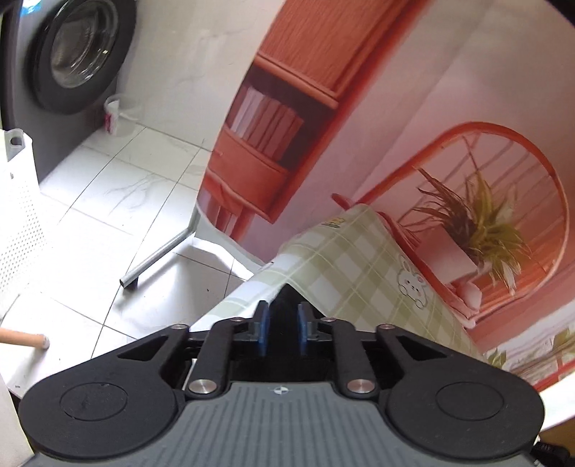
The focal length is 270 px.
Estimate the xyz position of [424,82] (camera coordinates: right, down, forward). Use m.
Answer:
(0.213, -0.239, 0.300)

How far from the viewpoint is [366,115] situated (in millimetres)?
372

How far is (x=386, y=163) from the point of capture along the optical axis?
0.41 meters

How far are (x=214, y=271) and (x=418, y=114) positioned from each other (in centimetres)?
68.2

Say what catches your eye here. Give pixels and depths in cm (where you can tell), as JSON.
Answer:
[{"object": "washing machine", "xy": [72, 54]}, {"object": "cup", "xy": [113, 117], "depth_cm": 86.4}, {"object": "grey stand leg", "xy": [158, 255], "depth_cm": 67.9}, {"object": "white perforated basket", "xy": [18, 216]}, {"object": "printed orange backdrop", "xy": [413, 108], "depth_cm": 33.3}, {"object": "tiled floor", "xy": [119, 194], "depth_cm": 78.6}]

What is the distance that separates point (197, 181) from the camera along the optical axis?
98.4cm

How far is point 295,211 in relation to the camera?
530mm

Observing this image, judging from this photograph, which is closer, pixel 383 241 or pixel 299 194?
pixel 383 241

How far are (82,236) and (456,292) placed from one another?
0.99m

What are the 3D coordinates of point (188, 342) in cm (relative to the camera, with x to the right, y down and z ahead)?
(-3.3, 3.5, 8.5)

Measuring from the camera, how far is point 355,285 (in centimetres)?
31.1

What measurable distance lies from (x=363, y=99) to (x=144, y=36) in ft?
3.09

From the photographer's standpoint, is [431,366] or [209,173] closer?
[431,366]

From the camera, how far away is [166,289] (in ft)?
2.26

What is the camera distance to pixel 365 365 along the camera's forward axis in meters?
0.07

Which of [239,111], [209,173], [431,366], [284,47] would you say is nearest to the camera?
[431,366]

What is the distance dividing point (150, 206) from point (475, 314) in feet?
3.25

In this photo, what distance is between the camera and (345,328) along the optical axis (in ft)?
0.30
